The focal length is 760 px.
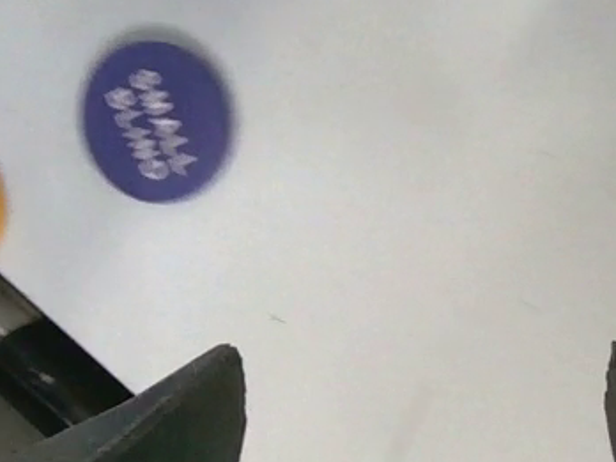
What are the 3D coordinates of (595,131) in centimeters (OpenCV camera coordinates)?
(7.8, -2.7, 19.8)

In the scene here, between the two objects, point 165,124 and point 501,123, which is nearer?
point 501,123

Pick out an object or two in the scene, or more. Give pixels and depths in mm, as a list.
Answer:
- blue button (156, 119): 237 mm

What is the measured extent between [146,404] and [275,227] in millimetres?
124

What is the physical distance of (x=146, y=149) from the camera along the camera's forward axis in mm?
240

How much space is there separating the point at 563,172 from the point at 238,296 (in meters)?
0.106

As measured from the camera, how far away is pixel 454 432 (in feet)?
0.749

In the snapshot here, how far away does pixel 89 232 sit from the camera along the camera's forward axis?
0.834 feet

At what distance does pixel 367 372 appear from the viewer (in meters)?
0.233

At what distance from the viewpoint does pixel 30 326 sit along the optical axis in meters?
0.272

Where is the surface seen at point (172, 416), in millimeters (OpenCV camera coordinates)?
(-18, 26, 107)

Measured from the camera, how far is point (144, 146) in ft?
0.787

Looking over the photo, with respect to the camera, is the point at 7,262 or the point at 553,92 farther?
the point at 7,262

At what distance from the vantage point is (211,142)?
23.3 centimetres

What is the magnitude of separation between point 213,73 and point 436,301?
9.3 cm

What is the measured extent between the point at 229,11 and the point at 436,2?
0.059m

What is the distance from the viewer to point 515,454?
0.223m
